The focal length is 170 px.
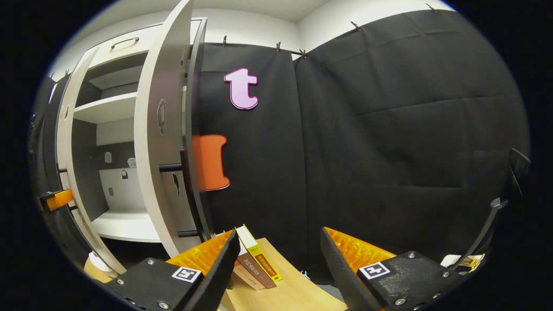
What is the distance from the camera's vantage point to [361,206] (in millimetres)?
800

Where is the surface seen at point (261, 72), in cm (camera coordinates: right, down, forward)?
(-10.7, -65.5, 104.5)

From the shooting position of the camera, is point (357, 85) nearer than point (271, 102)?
Yes

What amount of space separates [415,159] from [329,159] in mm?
535

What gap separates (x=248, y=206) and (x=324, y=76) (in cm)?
107.1

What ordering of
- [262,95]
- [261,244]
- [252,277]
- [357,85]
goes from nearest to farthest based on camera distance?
[252,277], [357,85], [261,244], [262,95]

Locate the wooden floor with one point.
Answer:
(286, 303)

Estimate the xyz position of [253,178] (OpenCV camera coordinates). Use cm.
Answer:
(-14.0, 15.6, 100.4)

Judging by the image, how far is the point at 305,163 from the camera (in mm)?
1177

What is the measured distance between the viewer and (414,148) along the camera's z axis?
1.768 ft

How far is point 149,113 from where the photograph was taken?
13.3 cm

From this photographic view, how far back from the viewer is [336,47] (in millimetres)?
848

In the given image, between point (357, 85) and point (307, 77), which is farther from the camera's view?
point (307, 77)

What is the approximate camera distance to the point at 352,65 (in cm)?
76.8

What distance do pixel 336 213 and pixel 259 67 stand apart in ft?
4.00

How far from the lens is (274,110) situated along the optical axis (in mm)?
1081

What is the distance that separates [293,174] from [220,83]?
82.4 centimetres

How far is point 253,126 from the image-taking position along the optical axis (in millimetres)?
1011
